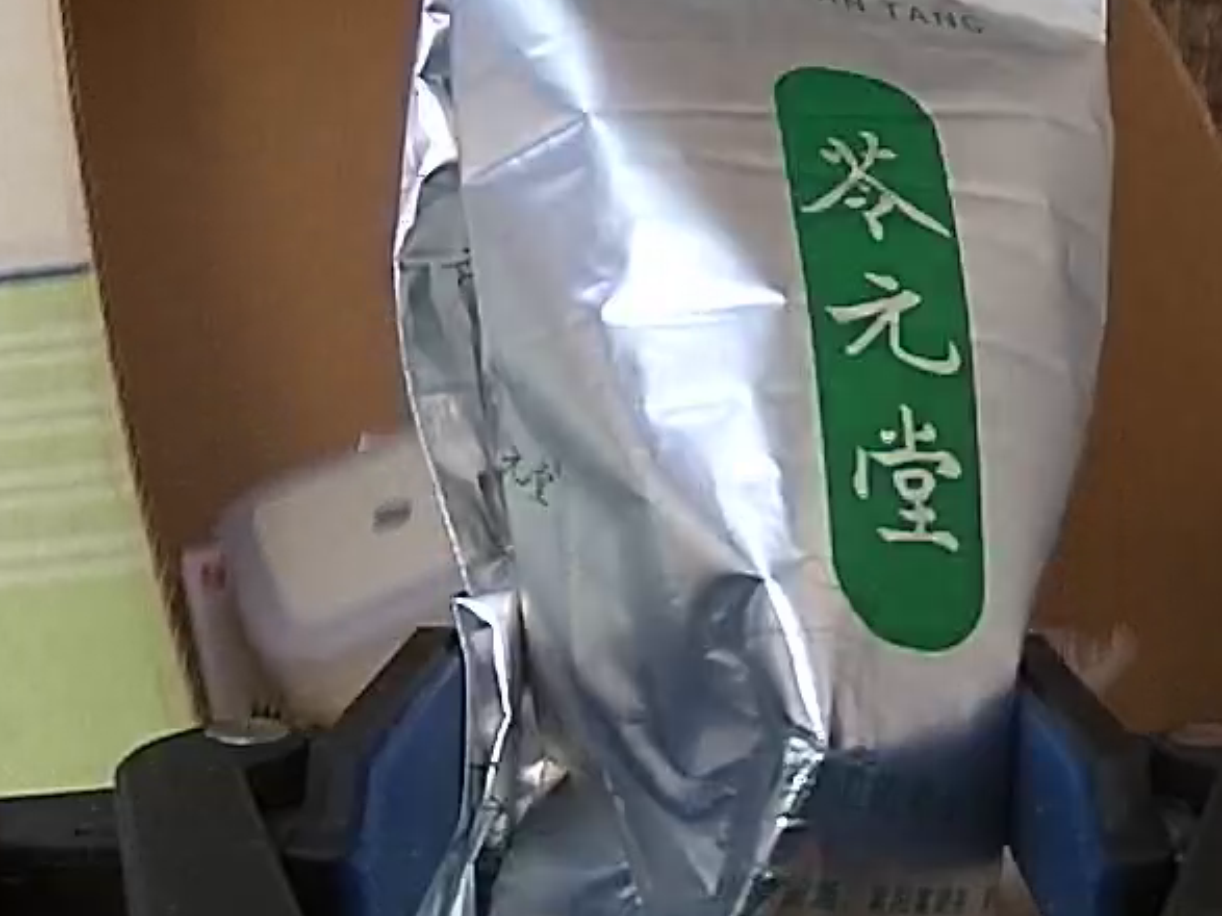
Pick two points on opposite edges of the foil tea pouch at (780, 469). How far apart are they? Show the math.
True size ~ 5.9 cm
Edge pixels: (423, 437), (1066, 495)
Apparent size = sqrt((1066 - 423)**2 + (495 - 437)**2) = 646 px
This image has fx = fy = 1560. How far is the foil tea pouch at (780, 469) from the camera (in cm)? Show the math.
Distance = focal length * true size / apparent size = 1560 * 5.9 / 646 = 14.2 cm
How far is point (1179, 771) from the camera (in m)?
0.10
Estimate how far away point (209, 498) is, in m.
0.33
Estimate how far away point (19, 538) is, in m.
0.32
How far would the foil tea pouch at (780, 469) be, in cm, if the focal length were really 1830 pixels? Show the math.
Distance = focal length * true size / apparent size = 1830 * 5.9 / 646 = 16.7 cm
